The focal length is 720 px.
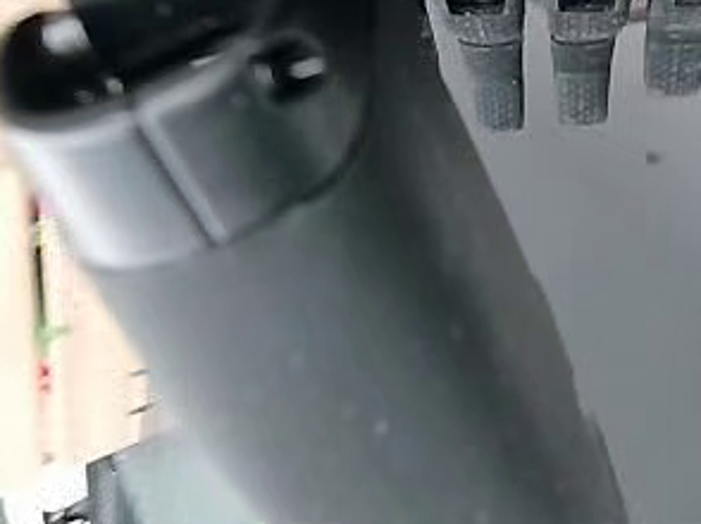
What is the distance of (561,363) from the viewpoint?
3.14 inches

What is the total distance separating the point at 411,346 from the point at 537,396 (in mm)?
18

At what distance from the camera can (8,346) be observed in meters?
0.473

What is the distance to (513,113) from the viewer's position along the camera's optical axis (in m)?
0.144

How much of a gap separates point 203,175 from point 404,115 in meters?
0.016

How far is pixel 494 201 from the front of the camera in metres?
0.072

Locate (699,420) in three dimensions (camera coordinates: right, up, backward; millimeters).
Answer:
(149, -69, -295)

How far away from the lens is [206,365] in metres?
0.065

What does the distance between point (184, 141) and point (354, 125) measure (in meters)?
0.012

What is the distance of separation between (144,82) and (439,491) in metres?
0.046

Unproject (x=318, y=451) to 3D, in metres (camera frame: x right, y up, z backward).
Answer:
(-0.003, -0.017, -0.068)

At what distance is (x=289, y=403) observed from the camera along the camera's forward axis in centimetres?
6.6

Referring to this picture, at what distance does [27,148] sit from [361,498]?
0.042 meters

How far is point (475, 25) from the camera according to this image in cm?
11.7

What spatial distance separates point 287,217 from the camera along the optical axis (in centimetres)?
5.7

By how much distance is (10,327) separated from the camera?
1.512ft

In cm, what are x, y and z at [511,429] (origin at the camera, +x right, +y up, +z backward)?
(1.6, -1.7, -7.2)
